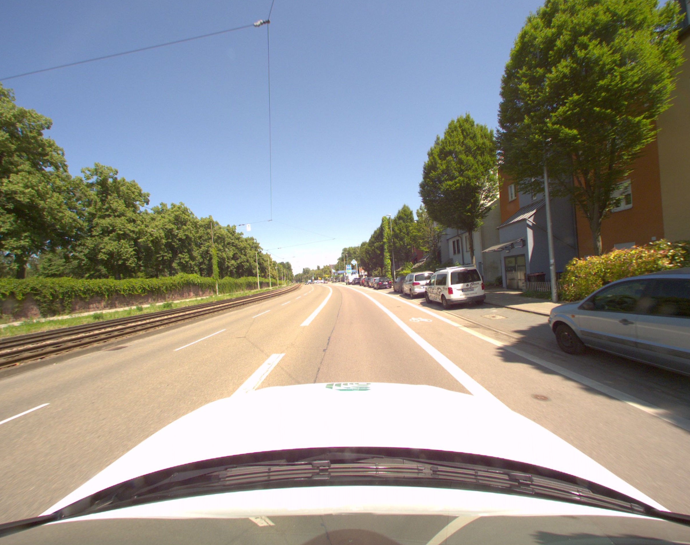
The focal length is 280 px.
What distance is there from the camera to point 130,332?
12261mm

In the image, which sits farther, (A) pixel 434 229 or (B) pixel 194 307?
(A) pixel 434 229

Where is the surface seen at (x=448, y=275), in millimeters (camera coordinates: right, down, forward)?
(4608, 151, 12424)

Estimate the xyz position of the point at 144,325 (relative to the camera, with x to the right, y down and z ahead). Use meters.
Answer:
(-9.79, 2.57, 13.57)

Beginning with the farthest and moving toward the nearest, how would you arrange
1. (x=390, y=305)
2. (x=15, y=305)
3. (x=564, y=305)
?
(x=15, y=305) > (x=390, y=305) > (x=564, y=305)

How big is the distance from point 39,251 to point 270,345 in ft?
102

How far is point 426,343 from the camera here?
21.7ft

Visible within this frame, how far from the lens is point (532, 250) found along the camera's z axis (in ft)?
49.8

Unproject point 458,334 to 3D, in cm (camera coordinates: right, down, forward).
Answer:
(310, 167, 763)

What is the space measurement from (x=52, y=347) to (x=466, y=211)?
867 inches

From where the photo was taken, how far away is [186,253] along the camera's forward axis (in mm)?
44551

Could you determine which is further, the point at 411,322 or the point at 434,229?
the point at 434,229

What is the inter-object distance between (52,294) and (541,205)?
3280cm

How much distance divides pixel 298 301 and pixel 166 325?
33.8 feet

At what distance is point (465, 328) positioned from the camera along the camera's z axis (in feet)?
27.7

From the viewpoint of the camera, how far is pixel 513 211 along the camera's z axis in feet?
68.1

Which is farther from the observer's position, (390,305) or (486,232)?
(486,232)

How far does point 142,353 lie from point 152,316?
13.3 metres

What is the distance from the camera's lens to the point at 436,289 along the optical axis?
13.8 m

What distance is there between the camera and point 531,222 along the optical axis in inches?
599

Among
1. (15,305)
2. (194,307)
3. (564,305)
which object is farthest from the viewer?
(194,307)

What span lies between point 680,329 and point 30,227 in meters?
35.6

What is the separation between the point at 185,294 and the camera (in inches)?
1524
